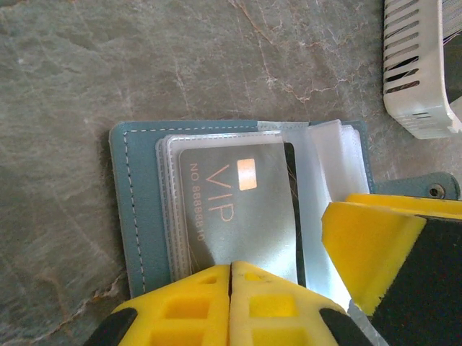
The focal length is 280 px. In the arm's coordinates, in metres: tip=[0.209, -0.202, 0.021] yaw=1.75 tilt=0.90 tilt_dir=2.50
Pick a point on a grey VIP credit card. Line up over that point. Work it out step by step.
Grey VIP credit card: pixel (240, 218)
Spot straight below the gripper: (207, 272)
Gap right in the image ~ 0.007 m
Gap up in the image ~ 0.019 m
Image right, in the arm's axes = (cos(yaw), sin(yaw)) = (cos(1.75), sin(1.75)) = (-0.178, 0.984)
Image up, in the arm's axes = (-sin(yaw), cos(yaw)) = (-0.984, -0.178)
Move = gap right * image right + gap up * image up = 0.007 * (-0.178, 0.984) + 0.019 * (-0.984, -0.178) = (-0.020, 0.004) m
New position = tip + move = (0.209, -0.202) + (-0.020, 0.004) = (0.189, -0.198) m
Length of the move = sqrt((-0.020)**2 + 0.004**2) = 0.02040 m
Lined up to begin with (within 0.02 m)? 0.02040 >= 0.02, so no
